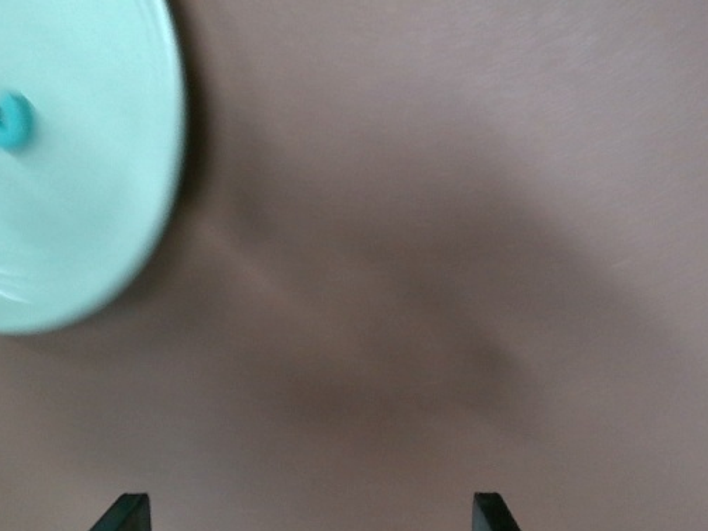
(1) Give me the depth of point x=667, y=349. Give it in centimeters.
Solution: 20.3 centimeters or so.
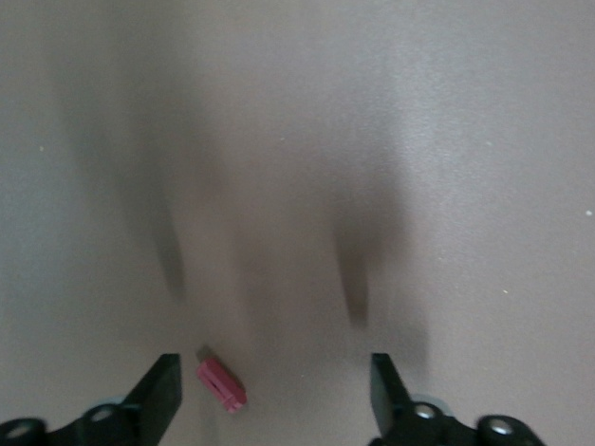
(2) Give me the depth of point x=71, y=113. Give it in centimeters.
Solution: 17.2 centimeters or so.
